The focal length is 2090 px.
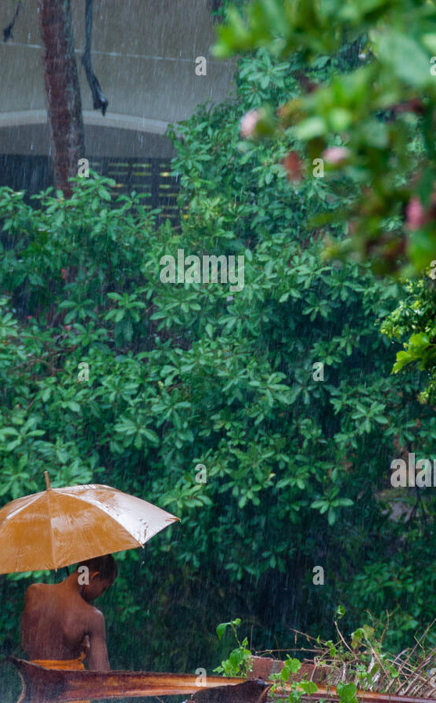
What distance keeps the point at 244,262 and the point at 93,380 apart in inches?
61.9

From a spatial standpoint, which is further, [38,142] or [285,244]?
[38,142]

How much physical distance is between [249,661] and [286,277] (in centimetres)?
398

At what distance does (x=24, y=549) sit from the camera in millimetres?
12754

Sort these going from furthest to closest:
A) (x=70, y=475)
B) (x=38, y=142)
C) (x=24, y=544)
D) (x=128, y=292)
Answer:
(x=38, y=142) → (x=128, y=292) → (x=70, y=475) → (x=24, y=544)

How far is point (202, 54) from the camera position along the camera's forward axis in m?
21.9

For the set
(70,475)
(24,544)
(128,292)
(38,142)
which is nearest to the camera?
(24,544)

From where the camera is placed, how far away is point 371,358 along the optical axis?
16906 mm

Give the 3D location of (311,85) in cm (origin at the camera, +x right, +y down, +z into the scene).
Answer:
(13, -36, 282)

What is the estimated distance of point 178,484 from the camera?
16008mm

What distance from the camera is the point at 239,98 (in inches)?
737

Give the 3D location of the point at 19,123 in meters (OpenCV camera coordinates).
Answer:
(-2.11, -2.41, 22.06)

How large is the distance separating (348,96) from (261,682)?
8.80 m

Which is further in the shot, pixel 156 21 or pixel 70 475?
pixel 156 21

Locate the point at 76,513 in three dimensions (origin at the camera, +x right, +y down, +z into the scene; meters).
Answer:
(-0.89, 1.02, 13.15)

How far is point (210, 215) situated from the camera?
17339 mm

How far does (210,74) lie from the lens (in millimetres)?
21912

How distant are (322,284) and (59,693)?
546cm

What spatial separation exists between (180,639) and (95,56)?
693cm

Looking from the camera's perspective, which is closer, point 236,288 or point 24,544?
point 24,544

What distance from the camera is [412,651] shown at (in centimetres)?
1533

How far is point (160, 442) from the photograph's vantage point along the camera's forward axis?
16922 millimetres

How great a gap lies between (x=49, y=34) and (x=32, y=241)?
233cm
